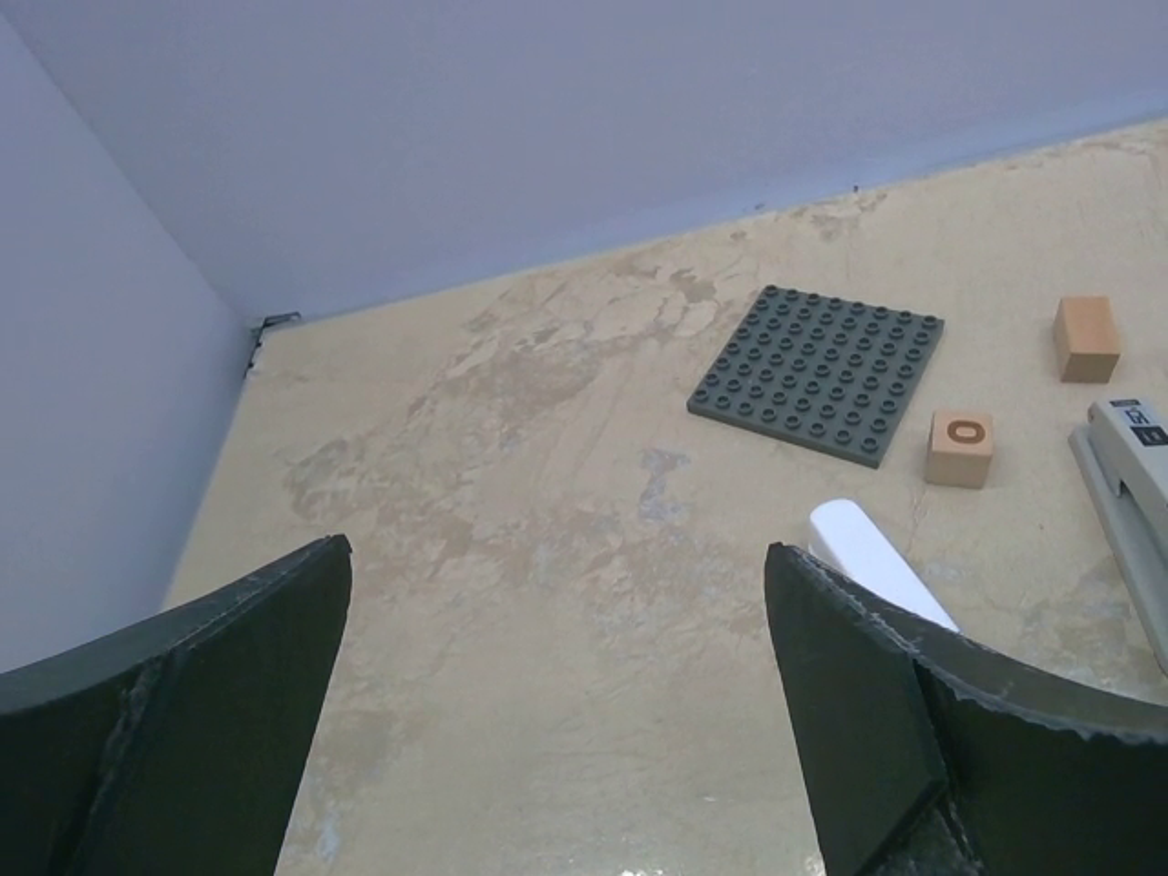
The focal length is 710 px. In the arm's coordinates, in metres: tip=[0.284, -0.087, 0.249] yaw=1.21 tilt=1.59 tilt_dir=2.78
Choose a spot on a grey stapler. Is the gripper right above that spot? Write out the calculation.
Grey stapler: pixel (1121, 446)
Going straight down, the gripper lands at: (703, 845)
Offset right in the picture ≈ 0.232 m
Offset up in the picture ≈ 0.154 m
Picture right, in the arm's axes = (cos(yaw), sin(yaw)) = (cos(1.21), sin(1.21)) = (0.353, 0.936)
Picture up, in the arm's axes = (-sin(yaw), cos(yaw)) = (-0.936, 0.353)
Move = offset right · picture right + offset up · picture up = 0.232 · (0.353, 0.936) + 0.154 · (-0.936, 0.353) = (-0.062, 0.272) m
New position = tip + move = (0.284, -0.087) + (-0.062, 0.272) = (0.222, 0.185) m
Distance to move = √((-0.062)² + 0.272²) = 0.279 m
Lined up (within 0.02 m)? 0.279 ≥ 0.02, so no
